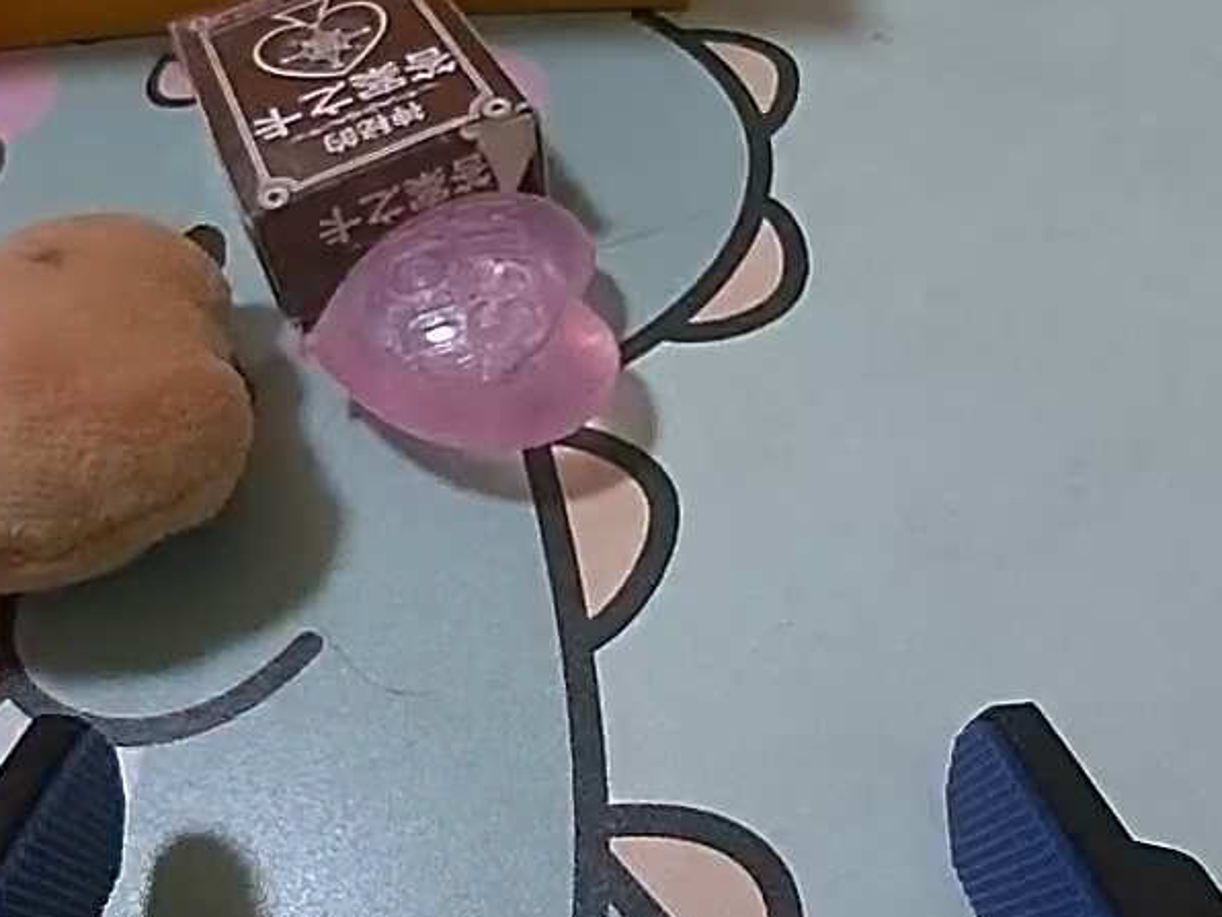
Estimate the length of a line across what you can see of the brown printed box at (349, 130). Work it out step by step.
True span ≈ 3.9 cm
Edges: (229, 179), (503, 69)
Span in the image = √((503 − 229)² + (179 − 69)²) = 295 px
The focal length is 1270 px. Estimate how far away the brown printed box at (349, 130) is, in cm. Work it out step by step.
Distance = focal length × true span / span in the image = 1270 × 3.9 / 295 = 16.8 cm
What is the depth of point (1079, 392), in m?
0.145
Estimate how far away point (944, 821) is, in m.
0.116
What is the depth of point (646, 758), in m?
0.125
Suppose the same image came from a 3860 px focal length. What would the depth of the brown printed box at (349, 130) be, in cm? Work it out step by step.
Distance = focal length × true span / span in the image = 3860 × 3.9 / 295 = 51.0 cm
